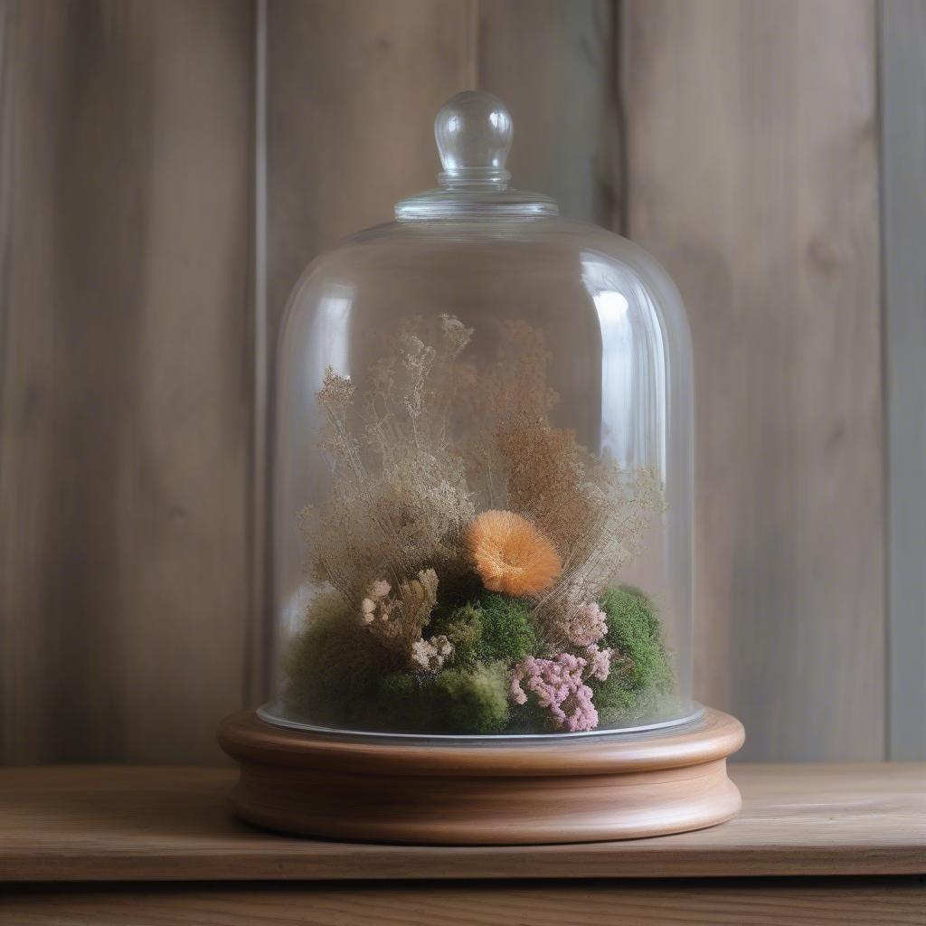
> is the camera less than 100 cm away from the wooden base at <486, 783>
yep
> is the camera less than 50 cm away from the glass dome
nope
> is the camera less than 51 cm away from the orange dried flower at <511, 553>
nope
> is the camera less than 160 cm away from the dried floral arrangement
yep
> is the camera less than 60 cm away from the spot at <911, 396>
nope
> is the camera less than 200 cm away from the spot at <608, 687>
yep
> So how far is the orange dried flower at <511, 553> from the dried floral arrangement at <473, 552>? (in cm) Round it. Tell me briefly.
approx 2 cm
